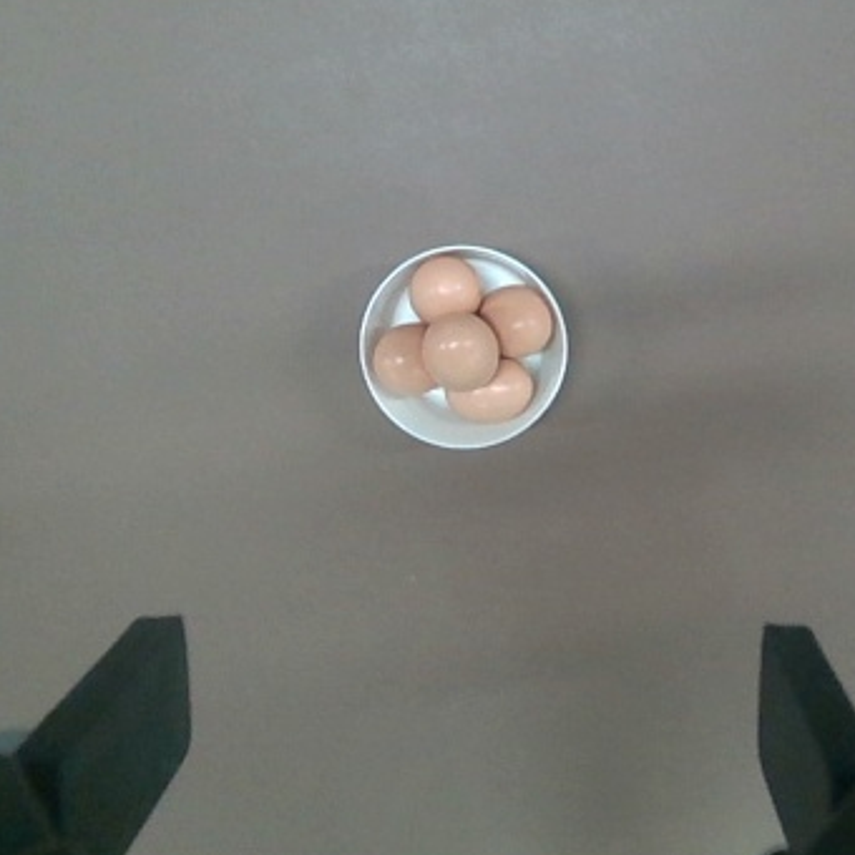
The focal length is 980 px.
Prompt: I need the brown egg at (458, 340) lined up with the gripper without moving the gripper. Should I move it left or right, as it appears in the image?
Response: right

Prompt: How do I get the bowl at (421, 416) to the location of the brown egg at (458, 340)? Answer in camera directions: left/right, up/down, forward/back. [mm] Count right and up and forward as positive.
Response: (26, 46, -38)

